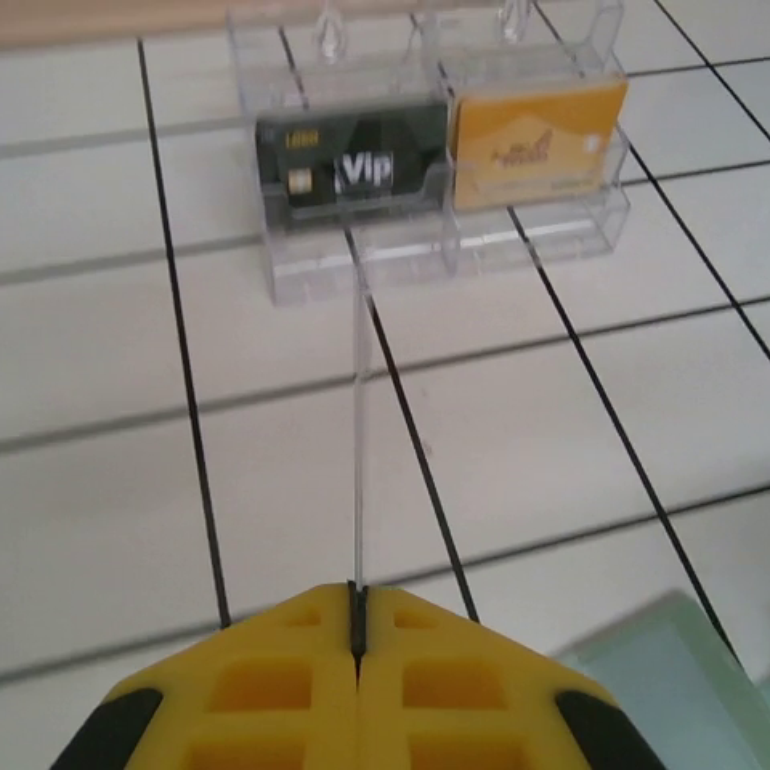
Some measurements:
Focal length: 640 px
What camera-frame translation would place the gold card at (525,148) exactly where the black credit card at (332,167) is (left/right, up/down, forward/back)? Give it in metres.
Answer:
left: 0.098 m, down: 0.016 m, back: 0.016 m
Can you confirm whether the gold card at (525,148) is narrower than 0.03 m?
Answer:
no
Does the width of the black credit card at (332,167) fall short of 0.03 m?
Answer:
no
